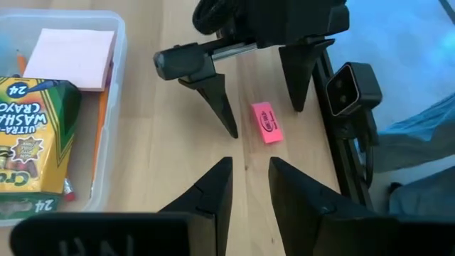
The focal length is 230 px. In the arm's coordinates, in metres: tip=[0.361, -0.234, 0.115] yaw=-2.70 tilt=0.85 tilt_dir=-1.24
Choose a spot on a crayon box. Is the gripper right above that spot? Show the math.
Crayon box: at (30, 135)
Spot straight below the gripper: (225, 210)
Error right in the picture: about -0.158 m
Error up in the picture: about 0.046 m
Picture right, in the arm's axes = (cos(yaw), sin(yaw)) = (cos(-2.70), sin(-2.70)) = (-0.904, -0.427)
Picture up, in the arm's axes = (-sin(yaw), cos(yaw)) = (0.427, -0.904)
Move = error right * picture right + error up * picture up = -0.158 * (-0.904, -0.427) + 0.046 * (0.427, -0.904) = (0.162, 0.026) m
New position = tip + move = (0.361, -0.234) + (0.162, 0.026) = (0.523, -0.208) m
Distance to move = sqrt(0.162^2 + 0.026^2) = 0.164 m
Lined up (within 0.02 m)? 0.164 >= 0.02, so no
